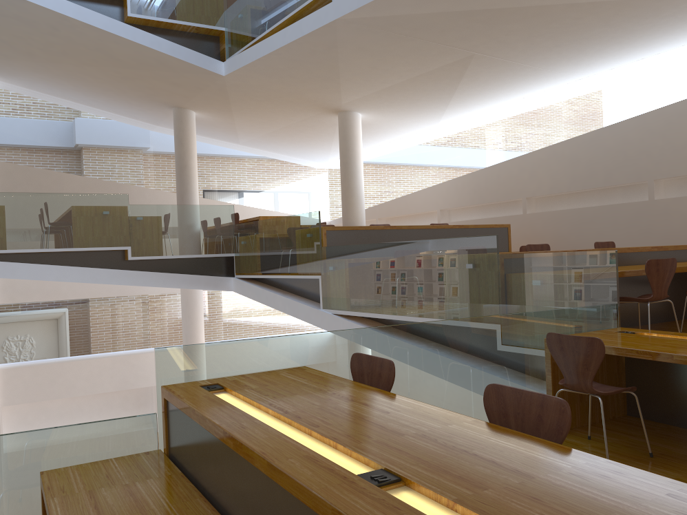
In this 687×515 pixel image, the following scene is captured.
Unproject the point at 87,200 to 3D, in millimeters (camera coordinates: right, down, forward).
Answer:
(-3626, -803, 8617)

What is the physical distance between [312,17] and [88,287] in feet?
26.6

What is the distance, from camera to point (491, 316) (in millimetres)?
3837

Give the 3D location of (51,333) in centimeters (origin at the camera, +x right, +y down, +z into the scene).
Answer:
(-604, 158, 1261)

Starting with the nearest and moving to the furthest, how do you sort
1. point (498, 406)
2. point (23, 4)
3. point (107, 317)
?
point (498, 406) < point (23, 4) < point (107, 317)

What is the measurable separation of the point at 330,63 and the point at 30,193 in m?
4.48

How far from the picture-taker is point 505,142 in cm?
1038

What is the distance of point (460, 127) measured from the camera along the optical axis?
1137cm

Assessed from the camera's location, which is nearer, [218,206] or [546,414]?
[546,414]

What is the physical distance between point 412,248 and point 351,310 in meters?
1.31

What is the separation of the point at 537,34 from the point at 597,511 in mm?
7016

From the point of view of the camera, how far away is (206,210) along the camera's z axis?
947 cm

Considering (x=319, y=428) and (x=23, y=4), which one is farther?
(x=23, y=4)

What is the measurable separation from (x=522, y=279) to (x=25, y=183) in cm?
1078

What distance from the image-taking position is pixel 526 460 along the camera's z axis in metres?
1.66

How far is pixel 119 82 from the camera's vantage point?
11.0 meters

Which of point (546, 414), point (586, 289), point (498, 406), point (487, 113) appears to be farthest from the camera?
point (487, 113)

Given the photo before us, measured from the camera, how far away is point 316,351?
333 centimetres

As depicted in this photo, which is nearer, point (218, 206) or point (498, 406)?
point (498, 406)

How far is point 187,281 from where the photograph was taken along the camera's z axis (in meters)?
9.32

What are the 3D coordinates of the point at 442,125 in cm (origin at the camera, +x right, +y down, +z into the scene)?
(190, -252, 1167)

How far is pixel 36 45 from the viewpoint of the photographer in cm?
986

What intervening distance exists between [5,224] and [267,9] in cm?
459
